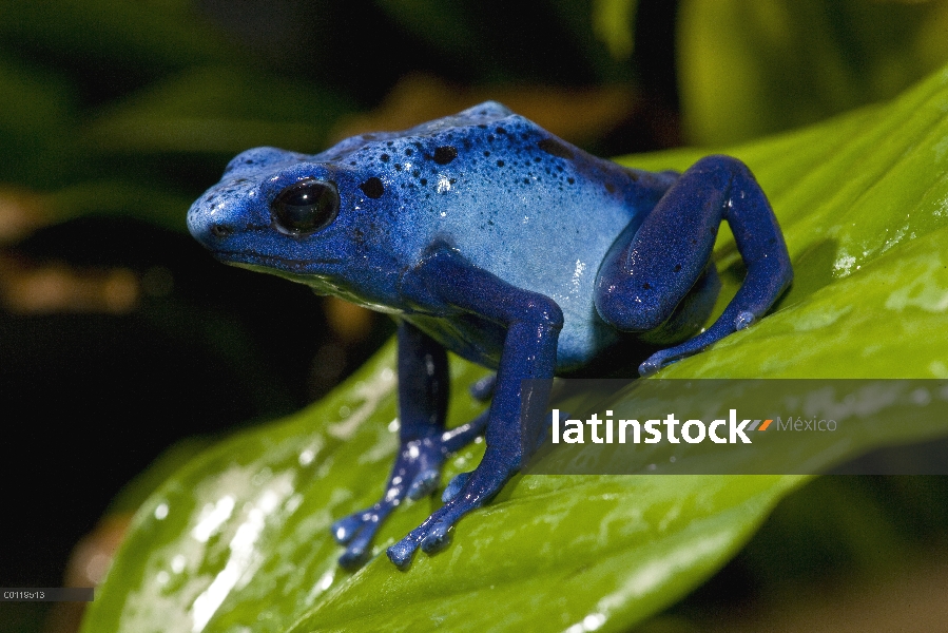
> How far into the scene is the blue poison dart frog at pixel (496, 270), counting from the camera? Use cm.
9.5 cm.
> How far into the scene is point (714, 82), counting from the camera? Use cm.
13.0 cm.
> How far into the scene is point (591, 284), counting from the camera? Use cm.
9.7 cm.
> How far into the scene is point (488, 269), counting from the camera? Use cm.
9.5 cm.
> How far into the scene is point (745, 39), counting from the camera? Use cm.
12.7 cm.
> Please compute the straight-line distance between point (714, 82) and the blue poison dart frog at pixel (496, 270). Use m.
0.047 m.
